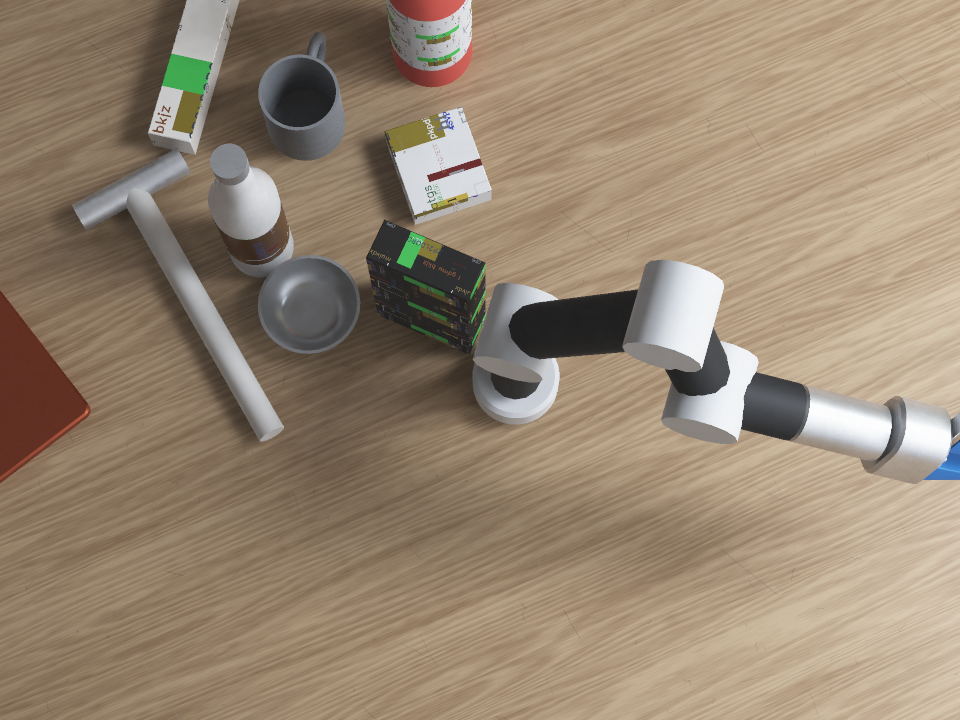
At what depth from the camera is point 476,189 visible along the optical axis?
1.741m

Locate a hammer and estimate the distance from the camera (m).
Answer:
(182, 277), 1.726 m

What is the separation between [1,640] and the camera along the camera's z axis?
1.673 metres

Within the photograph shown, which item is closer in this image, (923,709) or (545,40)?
(923,709)

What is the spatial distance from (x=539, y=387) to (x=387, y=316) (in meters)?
0.157

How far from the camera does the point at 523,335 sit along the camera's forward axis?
150.6 centimetres

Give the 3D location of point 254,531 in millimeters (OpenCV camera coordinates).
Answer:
(-201, 153, 1695)

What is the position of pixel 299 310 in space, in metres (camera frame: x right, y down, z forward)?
(-0.165, -0.045, 1.740)

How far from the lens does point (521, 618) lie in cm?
167.6

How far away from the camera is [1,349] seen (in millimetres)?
1724

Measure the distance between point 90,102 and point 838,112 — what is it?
0.706 m

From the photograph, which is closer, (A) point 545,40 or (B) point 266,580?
(B) point 266,580

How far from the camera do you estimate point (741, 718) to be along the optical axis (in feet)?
5.427

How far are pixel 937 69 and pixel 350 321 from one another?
0.606 metres

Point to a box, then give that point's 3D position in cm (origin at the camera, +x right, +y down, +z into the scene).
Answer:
[427,286], at (-4.3, -6.1, 157.0)

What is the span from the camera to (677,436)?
1.715 m

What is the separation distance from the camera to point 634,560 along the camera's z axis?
168.8 centimetres

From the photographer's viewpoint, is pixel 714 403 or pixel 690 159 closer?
pixel 714 403

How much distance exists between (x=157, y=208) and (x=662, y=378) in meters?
0.490
